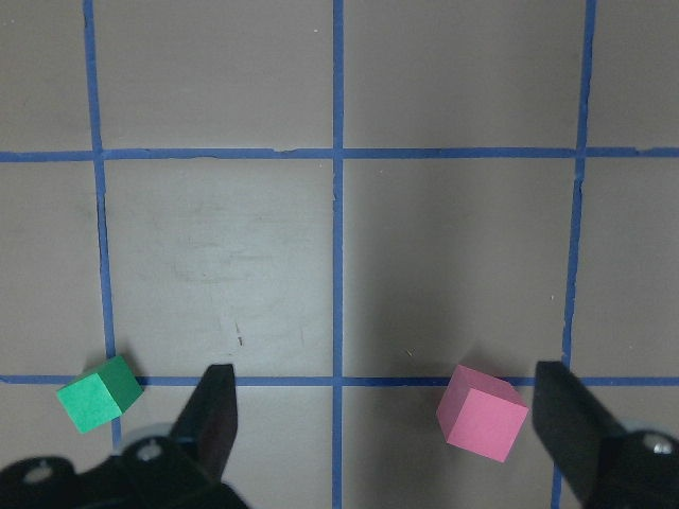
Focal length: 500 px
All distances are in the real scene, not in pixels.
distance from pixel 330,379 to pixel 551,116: 34.4 cm
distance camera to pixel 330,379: 52.0 cm
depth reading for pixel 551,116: 48.0 cm
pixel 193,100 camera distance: 47.9 cm
